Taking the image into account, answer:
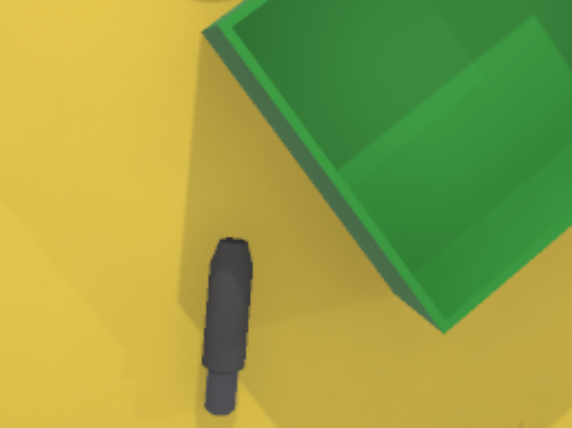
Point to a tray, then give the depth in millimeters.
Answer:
[497, 41], 240 millimeters

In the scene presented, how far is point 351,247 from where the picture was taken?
24.5 centimetres

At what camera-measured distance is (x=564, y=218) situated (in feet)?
0.715

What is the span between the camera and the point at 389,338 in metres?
0.253

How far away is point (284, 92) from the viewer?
22.9cm

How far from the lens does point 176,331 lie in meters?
0.238

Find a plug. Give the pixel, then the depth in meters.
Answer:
(227, 322), 0.228 meters

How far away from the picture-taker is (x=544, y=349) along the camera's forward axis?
26.6cm

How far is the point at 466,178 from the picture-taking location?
0.246m
